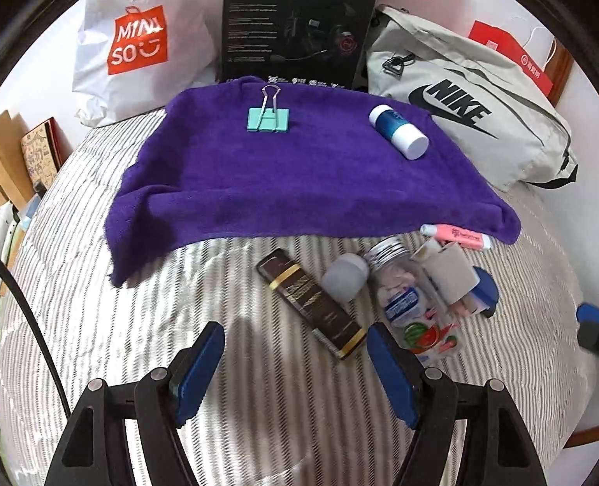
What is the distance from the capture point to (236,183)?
0.18 m

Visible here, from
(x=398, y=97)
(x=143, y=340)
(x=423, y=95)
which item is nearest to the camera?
(x=143, y=340)

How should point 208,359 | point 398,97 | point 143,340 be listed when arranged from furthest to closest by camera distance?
point 398,97
point 143,340
point 208,359

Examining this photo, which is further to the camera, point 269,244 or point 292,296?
point 269,244

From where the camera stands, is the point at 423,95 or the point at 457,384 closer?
the point at 457,384

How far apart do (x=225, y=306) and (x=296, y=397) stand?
0.219 ft

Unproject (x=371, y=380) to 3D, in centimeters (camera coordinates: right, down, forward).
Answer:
(4.2, 7.9, 11.8)

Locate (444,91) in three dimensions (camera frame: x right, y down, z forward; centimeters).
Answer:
(20.7, -22.5, 24.6)

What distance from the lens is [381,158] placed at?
9.24 inches

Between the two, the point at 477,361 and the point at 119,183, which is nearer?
the point at 477,361

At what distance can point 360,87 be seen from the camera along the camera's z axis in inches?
14.25

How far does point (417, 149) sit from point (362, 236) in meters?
0.14

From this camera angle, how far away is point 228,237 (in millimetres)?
159

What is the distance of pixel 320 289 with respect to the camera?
13.8 centimetres

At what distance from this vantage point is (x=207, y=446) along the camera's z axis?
0.09 meters

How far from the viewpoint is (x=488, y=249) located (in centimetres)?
18.3

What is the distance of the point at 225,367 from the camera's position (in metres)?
0.11

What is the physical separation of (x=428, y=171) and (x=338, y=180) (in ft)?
0.41

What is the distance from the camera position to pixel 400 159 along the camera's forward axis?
24.0cm

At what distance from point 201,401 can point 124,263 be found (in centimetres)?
9.6

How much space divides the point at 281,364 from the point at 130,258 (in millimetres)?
111

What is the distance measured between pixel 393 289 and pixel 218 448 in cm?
13.5

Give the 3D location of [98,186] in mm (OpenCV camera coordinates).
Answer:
(-208, -65, 179)
